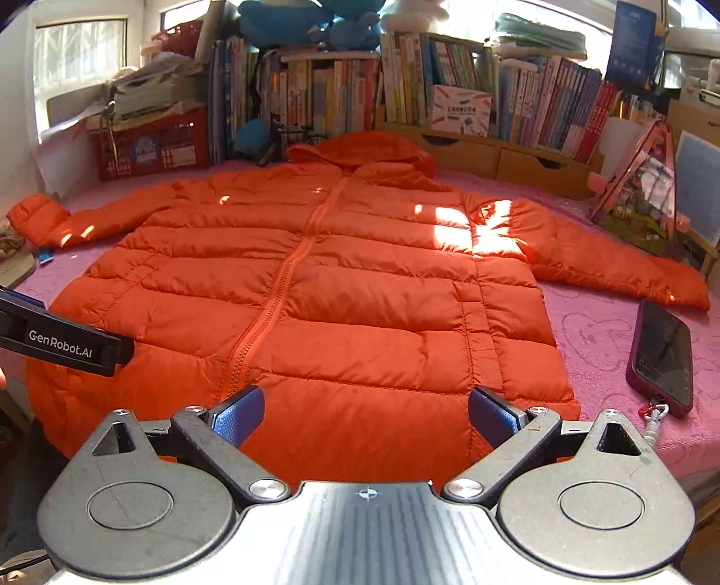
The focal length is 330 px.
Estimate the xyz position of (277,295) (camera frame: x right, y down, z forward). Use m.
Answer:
(-0.068, -0.011, 0.247)

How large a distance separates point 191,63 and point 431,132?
53.3cm

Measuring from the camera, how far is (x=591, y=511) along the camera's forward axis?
0.137ft

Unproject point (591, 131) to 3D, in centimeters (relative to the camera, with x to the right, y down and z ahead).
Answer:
(48.8, -39.1, 53.9)

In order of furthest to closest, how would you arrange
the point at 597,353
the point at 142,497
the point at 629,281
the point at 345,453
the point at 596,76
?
the point at 596,76
the point at 629,281
the point at 597,353
the point at 345,453
the point at 142,497

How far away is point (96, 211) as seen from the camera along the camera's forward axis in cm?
40.3

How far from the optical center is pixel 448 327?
0.224 m

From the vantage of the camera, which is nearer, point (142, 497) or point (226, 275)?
point (142, 497)

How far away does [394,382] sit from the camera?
181mm

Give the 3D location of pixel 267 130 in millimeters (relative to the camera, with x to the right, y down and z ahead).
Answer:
(-207, -370, 603)

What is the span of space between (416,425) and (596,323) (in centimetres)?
23.4

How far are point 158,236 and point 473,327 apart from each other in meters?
0.324

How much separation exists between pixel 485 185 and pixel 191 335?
0.575 m

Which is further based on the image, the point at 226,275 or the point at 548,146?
the point at 548,146

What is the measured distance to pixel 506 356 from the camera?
0.201 meters

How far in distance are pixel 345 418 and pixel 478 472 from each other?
113 millimetres

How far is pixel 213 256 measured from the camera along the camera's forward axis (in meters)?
0.286

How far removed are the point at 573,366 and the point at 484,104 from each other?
542 mm

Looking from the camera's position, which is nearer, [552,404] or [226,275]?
[552,404]

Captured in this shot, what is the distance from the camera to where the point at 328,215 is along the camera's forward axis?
343mm

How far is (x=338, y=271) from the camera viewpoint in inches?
10.44

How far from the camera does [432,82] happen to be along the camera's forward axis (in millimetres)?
577

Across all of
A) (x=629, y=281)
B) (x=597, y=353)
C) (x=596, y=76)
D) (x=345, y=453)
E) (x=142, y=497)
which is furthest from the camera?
(x=596, y=76)
